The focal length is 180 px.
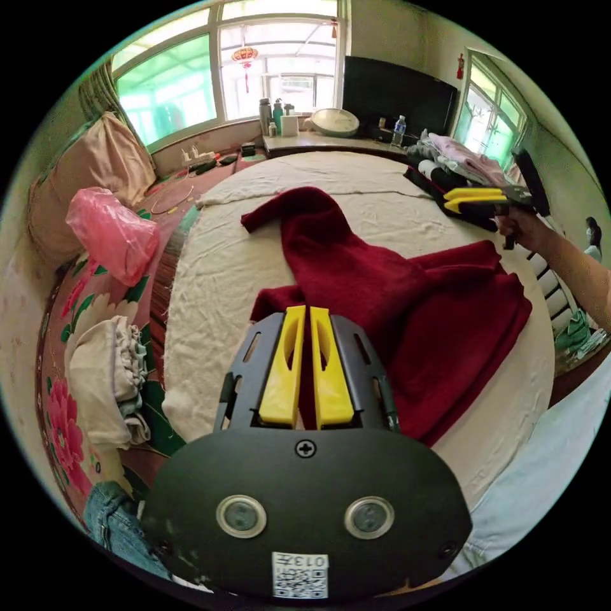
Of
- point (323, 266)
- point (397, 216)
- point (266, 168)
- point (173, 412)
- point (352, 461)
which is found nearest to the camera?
point (352, 461)

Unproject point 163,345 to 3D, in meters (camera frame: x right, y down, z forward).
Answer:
(-0.253, 0.064, 0.246)

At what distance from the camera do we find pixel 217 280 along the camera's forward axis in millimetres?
313

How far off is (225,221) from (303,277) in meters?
0.30

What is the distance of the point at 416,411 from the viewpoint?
0.18 metres

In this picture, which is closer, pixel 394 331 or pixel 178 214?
pixel 394 331

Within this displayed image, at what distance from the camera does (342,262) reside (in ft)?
1.00

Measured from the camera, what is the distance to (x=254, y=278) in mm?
316

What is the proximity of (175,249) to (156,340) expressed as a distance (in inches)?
9.49

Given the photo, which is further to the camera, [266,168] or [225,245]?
[266,168]

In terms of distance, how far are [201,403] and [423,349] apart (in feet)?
1.08

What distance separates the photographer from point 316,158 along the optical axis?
0.69 m

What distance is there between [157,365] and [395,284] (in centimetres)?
40.8

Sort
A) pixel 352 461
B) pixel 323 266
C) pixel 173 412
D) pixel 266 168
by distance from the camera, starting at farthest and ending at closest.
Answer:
pixel 266 168, pixel 323 266, pixel 173 412, pixel 352 461

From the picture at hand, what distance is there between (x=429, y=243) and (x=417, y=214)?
5.93 inches

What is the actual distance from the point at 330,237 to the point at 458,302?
0.907ft

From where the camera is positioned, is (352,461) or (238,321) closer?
(352,461)

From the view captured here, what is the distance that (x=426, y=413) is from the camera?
17.3 cm

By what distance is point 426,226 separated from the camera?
1.401 ft

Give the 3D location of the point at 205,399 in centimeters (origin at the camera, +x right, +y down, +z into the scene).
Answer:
(-14.9, 12.9, 21.2)

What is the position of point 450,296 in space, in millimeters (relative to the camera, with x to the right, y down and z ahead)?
(247, -21, 253)

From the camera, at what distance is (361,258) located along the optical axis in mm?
303

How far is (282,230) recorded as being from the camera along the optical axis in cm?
37.3
